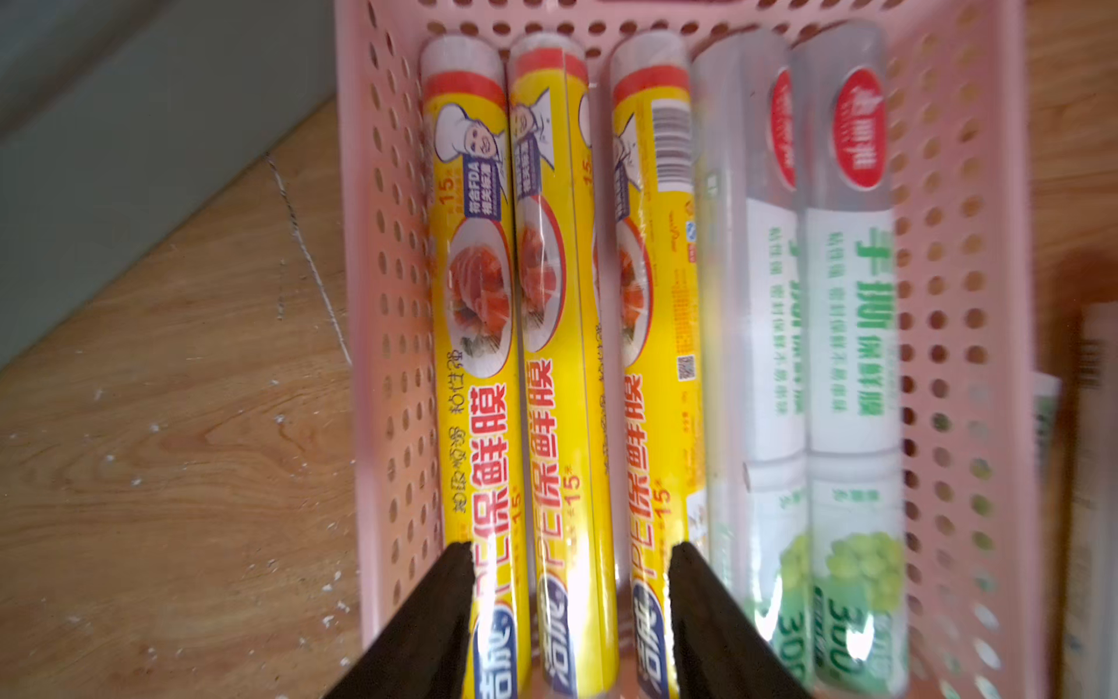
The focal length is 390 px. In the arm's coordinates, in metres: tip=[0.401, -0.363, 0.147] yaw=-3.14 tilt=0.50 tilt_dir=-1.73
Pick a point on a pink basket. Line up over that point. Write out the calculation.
Pink basket: pixel (956, 62)
Going straight down, the gripper lands at: (548, 464)
Offset right in the picture ≈ 0.171 m
Offset up in the picture ≈ 0.162 m
Picture right, in the arm's axes = (cos(yaw), sin(yaw)) = (cos(-3.14), sin(-3.14)) = (-1.000, -0.002)
Picture up, in the arm's axes = (-sin(yaw), cos(yaw)) = (0.002, -1.000)
Move = offset right × picture right + offset up × picture up = 0.171 × (-1.000, -0.002) + 0.162 × (0.002, -1.000) = (-0.171, -0.162) m
New position = tip + move = (0.401, -0.363) + (-0.171, -0.162) = (0.230, -0.525) m
Length of the move = √((-0.171)² + (-0.162)²) = 0.236 m
Lined up before the move (within 0.02 m)? 0.236 ≥ 0.02, so no
